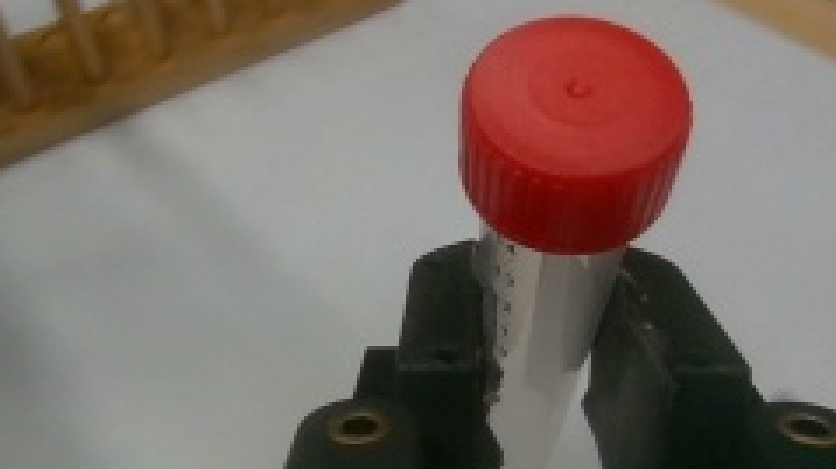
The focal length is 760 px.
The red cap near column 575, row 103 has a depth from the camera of 2.1in.
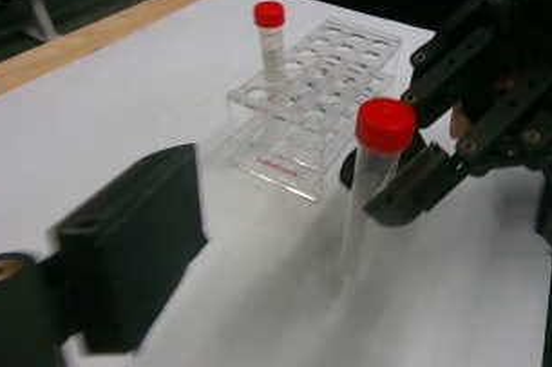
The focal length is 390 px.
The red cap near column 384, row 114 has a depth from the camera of 5.5in.
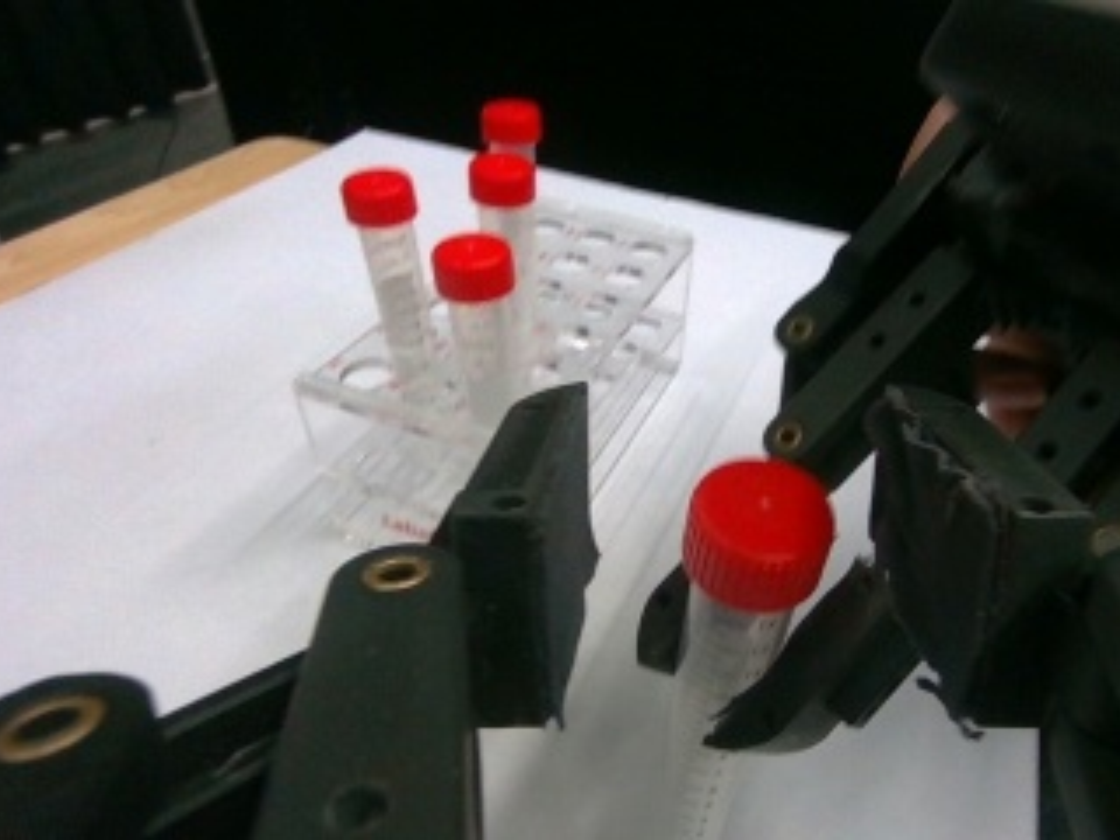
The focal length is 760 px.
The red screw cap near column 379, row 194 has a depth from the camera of 8.7in.
